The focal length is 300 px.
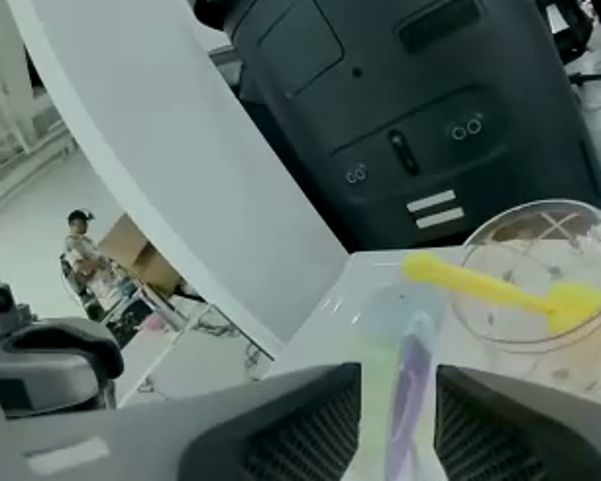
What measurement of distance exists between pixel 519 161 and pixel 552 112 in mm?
94

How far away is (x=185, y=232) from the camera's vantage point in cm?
47.8

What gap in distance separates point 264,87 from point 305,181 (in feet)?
0.709

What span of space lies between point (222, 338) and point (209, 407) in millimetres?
608

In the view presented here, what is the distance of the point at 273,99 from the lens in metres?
0.574

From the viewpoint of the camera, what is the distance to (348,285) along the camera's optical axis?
1.156 feet

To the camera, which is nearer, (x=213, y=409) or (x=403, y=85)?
(x=213, y=409)

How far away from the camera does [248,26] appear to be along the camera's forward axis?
0.502m

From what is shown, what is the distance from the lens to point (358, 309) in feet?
1.020

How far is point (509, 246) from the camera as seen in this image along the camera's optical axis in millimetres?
149

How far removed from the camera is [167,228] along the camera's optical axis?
1.540 ft

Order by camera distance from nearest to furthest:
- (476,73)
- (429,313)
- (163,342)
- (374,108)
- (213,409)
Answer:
(213,409), (429,313), (476,73), (374,108), (163,342)

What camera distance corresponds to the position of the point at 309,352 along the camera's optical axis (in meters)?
0.326

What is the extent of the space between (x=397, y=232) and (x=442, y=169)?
17.6 cm

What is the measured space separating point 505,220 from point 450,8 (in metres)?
0.350

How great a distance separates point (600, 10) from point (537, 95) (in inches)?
105.58

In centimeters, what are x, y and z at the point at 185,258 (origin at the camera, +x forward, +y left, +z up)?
(52.2, 19.7, -3.0)

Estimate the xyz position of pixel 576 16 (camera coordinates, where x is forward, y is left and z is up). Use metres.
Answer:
(0.869, -1.360, 1.229)

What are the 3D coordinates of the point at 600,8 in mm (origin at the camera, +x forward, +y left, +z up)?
(1156, -2211, 1916)

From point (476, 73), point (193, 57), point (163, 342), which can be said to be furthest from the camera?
point (163, 342)

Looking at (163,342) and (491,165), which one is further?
(163,342)

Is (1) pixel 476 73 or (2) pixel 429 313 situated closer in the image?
(2) pixel 429 313

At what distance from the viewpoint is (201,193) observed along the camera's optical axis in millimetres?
498
